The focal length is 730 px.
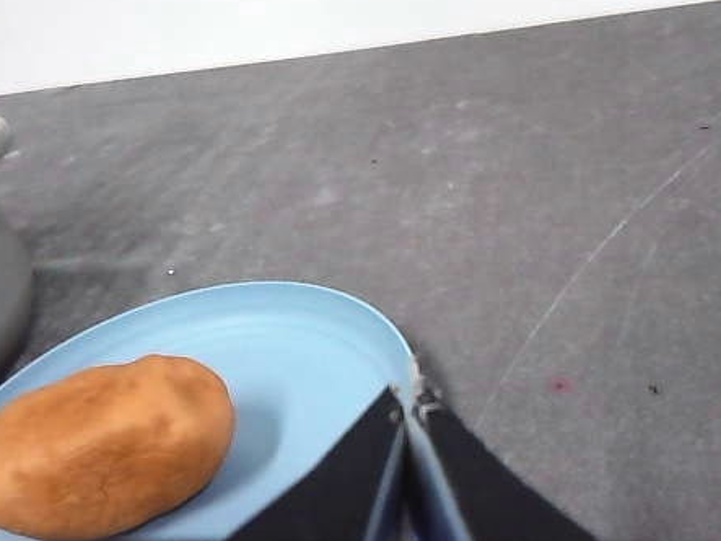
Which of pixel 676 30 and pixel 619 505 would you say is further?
pixel 676 30

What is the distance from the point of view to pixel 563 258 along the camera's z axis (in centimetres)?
37.6

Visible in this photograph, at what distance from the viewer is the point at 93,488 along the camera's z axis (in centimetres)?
25.8

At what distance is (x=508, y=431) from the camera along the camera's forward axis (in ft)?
0.943

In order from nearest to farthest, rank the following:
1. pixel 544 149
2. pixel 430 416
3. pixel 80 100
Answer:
1. pixel 430 416
2. pixel 544 149
3. pixel 80 100

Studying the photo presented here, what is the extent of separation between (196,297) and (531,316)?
168mm

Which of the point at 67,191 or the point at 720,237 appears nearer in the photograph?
the point at 720,237

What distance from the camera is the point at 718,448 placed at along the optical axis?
258 mm

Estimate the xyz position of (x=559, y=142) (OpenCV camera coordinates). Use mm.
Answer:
(135, -87, 490)

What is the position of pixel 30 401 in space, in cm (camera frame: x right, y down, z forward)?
(-12.1, 4.8, 27.9)

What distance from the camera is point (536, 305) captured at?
350mm

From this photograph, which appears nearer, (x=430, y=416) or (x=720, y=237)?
(x=430, y=416)

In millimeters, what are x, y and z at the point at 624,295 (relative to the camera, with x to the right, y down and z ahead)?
(125, 12, 340)

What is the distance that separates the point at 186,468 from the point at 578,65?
0.483 metres

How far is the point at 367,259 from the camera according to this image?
1.378 ft

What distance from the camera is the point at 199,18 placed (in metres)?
0.805

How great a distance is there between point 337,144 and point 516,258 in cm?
23.1

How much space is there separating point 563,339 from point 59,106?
67.5 cm

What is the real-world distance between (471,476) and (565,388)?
0.219 meters

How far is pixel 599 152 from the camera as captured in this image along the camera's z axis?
0.466m

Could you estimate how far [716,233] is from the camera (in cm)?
36.4

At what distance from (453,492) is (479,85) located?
0.565m

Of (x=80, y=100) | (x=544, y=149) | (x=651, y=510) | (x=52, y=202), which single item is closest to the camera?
(x=651, y=510)
